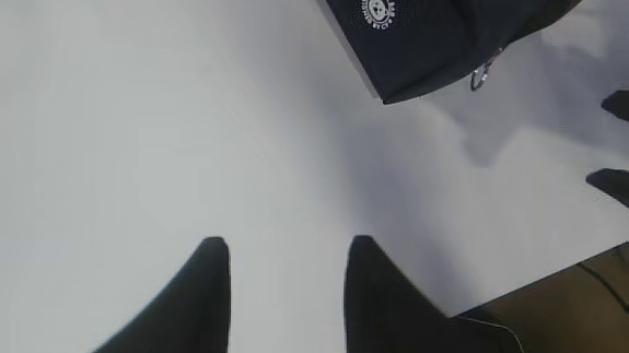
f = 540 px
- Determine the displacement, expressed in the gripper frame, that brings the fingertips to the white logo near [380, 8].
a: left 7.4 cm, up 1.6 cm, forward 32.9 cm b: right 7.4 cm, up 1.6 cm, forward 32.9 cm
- b
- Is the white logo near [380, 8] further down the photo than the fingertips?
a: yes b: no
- b
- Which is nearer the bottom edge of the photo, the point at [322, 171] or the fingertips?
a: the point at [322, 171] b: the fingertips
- b
